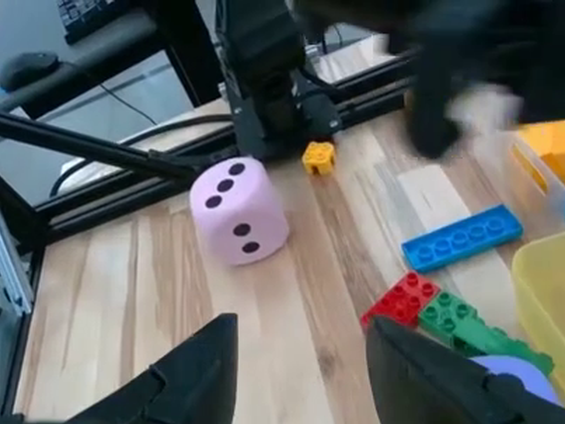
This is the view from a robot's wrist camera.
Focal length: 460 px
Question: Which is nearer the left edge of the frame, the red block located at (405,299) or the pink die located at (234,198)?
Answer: the pink die

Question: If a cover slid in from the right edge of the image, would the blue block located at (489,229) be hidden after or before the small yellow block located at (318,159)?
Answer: before

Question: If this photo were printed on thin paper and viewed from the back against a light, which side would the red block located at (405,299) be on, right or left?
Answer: left

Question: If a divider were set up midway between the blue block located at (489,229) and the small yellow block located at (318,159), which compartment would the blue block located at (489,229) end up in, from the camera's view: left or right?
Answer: right

